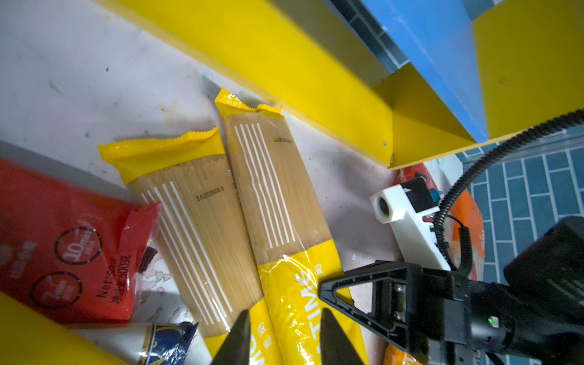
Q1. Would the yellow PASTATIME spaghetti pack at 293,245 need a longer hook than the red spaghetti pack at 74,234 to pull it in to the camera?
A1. Yes

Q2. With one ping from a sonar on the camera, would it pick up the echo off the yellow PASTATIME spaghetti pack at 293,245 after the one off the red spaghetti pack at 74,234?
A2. Yes

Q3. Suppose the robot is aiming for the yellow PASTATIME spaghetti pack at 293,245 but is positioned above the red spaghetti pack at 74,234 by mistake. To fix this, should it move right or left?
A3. Right

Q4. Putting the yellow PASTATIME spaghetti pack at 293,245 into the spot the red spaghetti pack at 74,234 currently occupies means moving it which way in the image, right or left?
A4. Left

